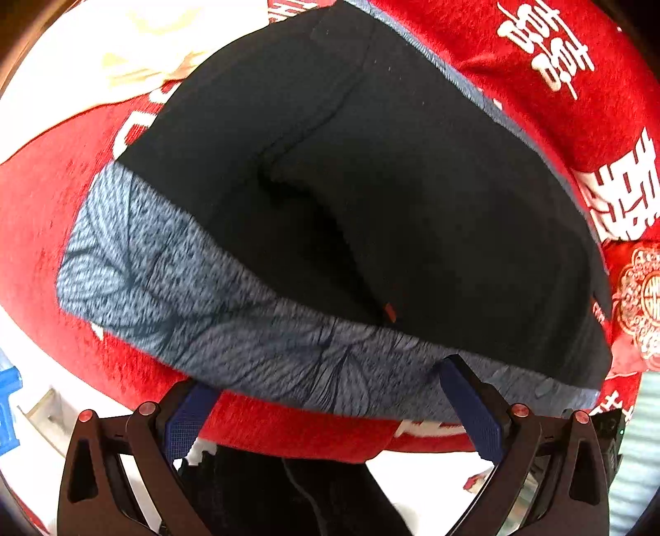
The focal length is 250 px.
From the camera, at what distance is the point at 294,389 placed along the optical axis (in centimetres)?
10.7

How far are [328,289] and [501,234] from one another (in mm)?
147

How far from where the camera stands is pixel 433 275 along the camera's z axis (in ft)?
0.442

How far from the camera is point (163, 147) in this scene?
0.085 m

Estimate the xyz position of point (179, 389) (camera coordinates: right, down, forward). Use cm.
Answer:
(-5.9, 4.2, 7.7)

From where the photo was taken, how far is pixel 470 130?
0.181 meters

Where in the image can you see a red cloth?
[535, 82]

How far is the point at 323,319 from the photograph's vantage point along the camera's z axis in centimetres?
11.1

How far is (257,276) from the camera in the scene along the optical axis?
0.102 meters

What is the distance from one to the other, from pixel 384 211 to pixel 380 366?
0.258 feet

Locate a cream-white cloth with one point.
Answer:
(102, 50)

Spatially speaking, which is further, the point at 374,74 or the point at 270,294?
the point at 374,74

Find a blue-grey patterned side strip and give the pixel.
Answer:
[206,297]

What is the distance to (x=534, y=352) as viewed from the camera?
0.165 meters

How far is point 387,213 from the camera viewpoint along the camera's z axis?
0.126 meters

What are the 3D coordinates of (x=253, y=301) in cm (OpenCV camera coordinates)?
(-3.3, 0.9, 10.2)

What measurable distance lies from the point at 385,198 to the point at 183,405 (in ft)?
0.430

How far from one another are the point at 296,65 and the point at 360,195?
0.302 feet

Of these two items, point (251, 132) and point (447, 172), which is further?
point (447, 172)

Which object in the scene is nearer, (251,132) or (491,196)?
(251,132)
